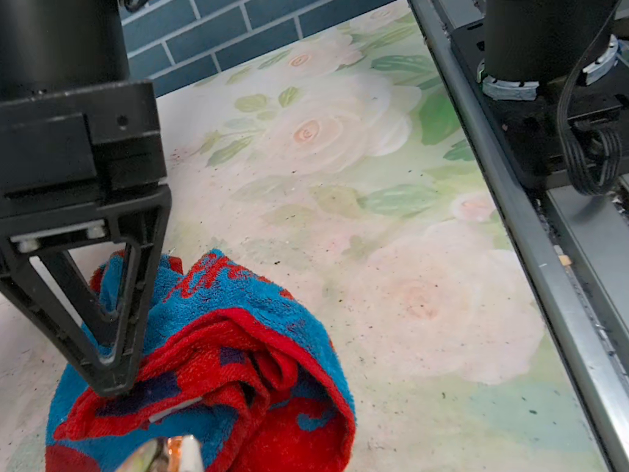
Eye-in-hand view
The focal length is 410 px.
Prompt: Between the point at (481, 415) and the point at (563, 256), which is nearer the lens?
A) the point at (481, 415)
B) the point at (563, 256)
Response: A

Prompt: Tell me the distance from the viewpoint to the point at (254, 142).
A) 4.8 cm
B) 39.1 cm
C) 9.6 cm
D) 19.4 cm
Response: B

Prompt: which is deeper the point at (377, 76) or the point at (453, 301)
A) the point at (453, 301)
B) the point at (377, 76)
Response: B

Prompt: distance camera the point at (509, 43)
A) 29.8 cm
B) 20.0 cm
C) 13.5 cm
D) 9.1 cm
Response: A

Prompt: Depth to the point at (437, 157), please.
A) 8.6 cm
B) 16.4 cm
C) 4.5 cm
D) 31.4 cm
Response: D

